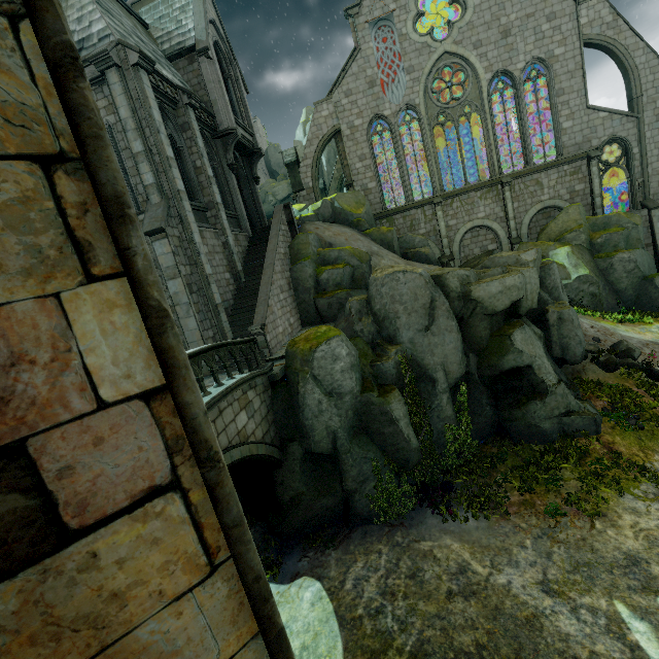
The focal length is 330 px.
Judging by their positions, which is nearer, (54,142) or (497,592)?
(54,142)

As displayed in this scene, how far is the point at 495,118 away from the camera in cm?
3381

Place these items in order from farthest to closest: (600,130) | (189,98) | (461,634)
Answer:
(600,130), (189,98), (461,634)

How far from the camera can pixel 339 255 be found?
18.9 meters

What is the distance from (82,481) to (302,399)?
9.76 meters

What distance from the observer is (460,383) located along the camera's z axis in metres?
13.2

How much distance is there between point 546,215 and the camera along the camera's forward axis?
24656mm

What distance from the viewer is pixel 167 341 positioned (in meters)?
1.36

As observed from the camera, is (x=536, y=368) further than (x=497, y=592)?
Yes

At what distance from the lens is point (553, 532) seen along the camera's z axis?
977 centimetres

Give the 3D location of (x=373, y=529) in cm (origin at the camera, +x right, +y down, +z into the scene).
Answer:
(153, 700, 1152)

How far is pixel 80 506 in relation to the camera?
1.25 m

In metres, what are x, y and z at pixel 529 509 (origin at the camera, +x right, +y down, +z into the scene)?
(6.51, 5.84, 10.70)

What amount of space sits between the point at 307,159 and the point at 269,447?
23736 mm

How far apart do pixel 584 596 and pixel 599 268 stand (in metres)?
20.3

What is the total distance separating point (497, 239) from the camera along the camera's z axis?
25.4m

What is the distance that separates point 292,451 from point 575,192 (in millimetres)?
26880

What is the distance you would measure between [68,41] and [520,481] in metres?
14.5

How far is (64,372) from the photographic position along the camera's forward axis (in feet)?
3.99

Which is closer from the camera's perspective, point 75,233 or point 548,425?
point 75,233

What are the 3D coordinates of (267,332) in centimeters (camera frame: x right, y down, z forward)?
(-258, 11, 1364)

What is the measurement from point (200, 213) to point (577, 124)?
2623 centimetres

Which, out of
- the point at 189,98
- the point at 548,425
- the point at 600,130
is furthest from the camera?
the point at 600,130
